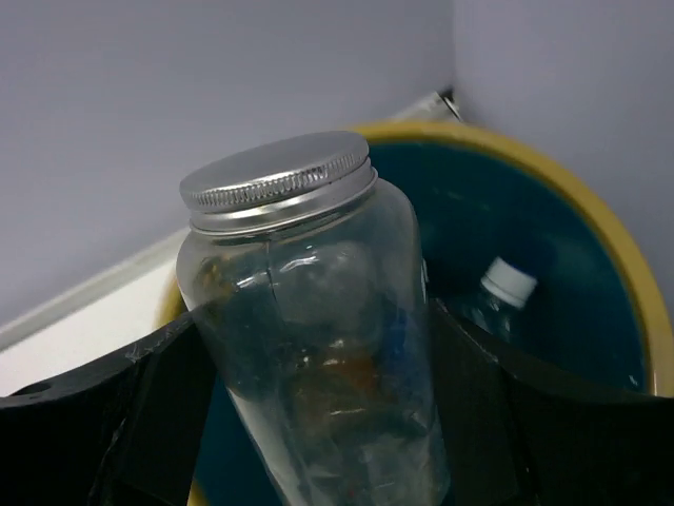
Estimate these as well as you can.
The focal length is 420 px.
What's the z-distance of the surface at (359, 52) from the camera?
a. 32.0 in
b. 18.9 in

b

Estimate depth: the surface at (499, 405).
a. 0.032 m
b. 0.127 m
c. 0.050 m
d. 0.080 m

d

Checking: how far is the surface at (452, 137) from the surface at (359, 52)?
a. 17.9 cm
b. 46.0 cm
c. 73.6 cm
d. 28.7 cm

d

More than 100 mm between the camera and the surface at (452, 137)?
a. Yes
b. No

a

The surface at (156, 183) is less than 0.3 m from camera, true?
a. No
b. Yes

a

